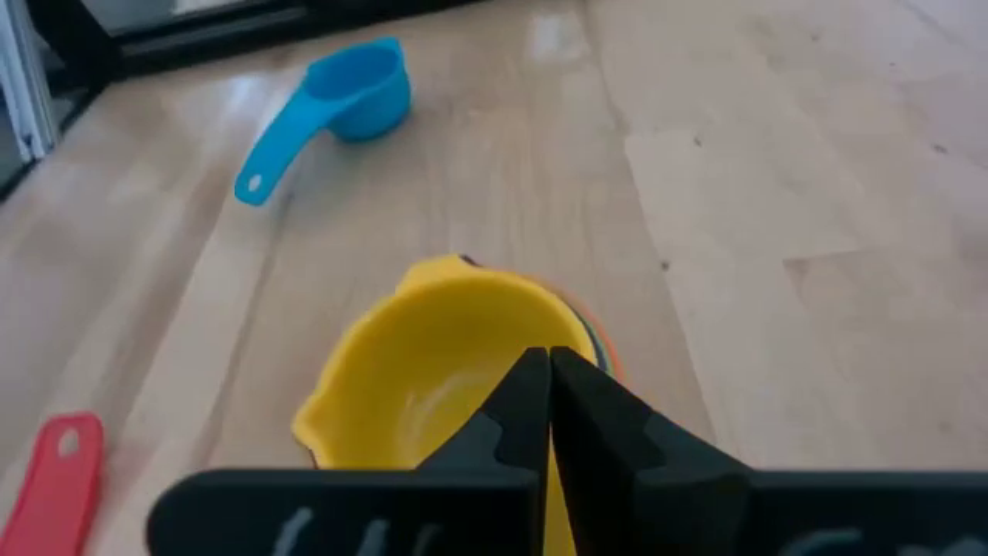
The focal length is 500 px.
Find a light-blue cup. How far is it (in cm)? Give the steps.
Position in the image: (351, 99)
Edges: (248, 156), (403, 67)
Apparent span = √((403 - 248)² + (156 - 67)²) = 179 px
Physical span ≈ 10.1 cm
Depth = focal length × physical span / apparent span = 500 × 10.1 / 179 = 28.2 cm
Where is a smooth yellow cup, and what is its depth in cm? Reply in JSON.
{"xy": [423, 357], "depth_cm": 14.9}
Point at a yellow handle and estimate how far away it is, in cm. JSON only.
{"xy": [443, 267], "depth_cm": 14.7}
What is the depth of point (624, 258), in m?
0.214
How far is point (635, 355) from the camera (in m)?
0.185
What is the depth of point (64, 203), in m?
0.329
